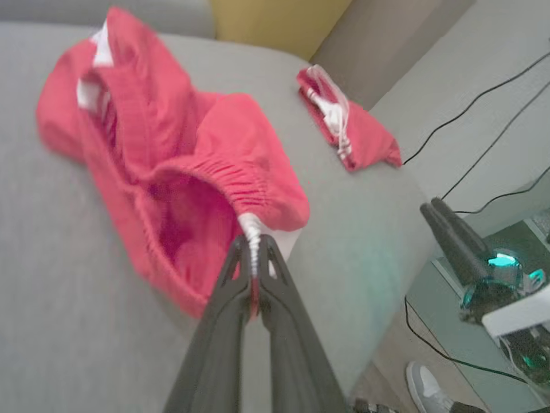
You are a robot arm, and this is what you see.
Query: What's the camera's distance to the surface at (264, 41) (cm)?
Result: approx. 66.3 cm
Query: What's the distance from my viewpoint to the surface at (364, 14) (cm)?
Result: approx. 75.7 cm
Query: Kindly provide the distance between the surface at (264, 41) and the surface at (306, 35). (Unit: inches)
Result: approx. 5.9 in
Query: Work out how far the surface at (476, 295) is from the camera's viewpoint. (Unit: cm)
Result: approx. 26.8 cm
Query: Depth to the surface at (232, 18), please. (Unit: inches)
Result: approx. 25.0 in
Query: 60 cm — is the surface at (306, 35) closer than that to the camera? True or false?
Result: false
